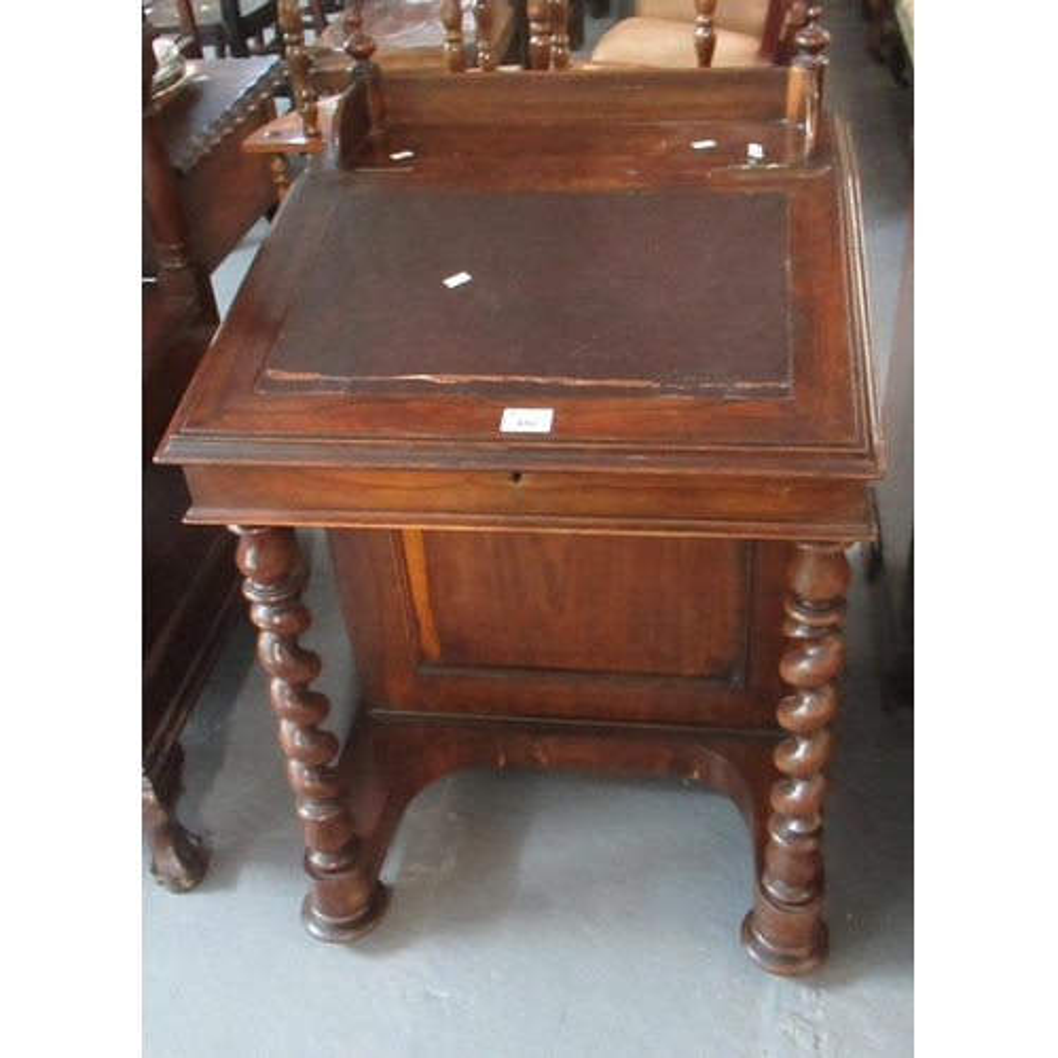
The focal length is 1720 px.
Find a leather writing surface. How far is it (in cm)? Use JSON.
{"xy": [542, 295], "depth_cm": 139.0}
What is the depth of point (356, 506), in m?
1.32
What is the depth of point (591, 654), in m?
1.72
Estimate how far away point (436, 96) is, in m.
1.65
